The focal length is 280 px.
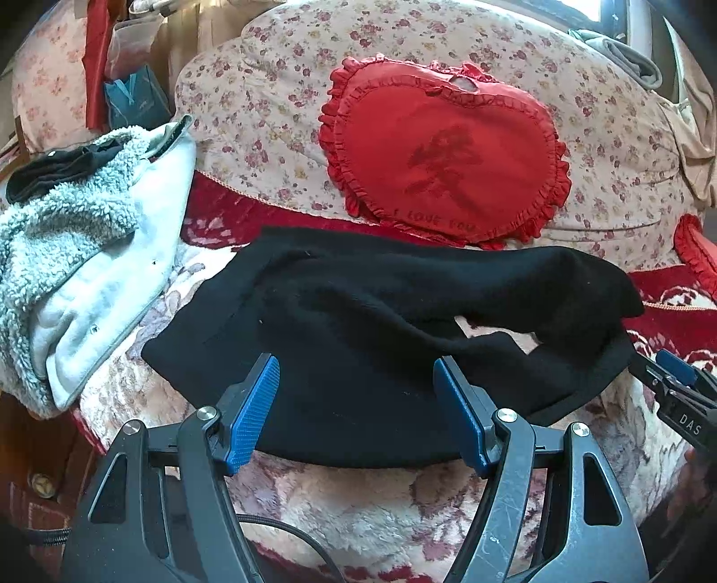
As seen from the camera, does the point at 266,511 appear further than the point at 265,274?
No

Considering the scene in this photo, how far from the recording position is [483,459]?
0.202 feet

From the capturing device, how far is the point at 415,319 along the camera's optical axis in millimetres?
242

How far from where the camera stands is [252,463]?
0.563 feet

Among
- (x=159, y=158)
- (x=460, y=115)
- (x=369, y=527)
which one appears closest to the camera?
(x=369, y=527)

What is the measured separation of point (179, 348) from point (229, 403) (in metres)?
0.160

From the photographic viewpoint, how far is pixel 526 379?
7.51 inches

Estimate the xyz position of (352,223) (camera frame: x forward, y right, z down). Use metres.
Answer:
(0.403, -0.003, -0.105)

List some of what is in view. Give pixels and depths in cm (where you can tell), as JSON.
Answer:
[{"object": "fleece-lined white garment", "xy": [76, 269]}, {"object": "plush floral blanket", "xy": [359, 507], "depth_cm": 16.0}, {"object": "floral quilt", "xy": [269, 112], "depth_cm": 48.7}, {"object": "red heart-shaped cushion", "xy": [444, 157], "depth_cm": 35.6}]

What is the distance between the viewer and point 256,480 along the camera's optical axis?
166 millimetres

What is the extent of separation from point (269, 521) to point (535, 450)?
0.622ft

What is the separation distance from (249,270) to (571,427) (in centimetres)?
29.7

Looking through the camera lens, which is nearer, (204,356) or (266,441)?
(266,441)

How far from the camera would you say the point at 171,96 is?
59.4cm

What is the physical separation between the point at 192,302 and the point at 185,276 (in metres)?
0.106

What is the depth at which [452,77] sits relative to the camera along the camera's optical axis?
0.986ft

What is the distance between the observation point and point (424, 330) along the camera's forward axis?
0.237m

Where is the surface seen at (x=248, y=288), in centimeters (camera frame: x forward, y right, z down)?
(27.1, -11.1, -0.6)
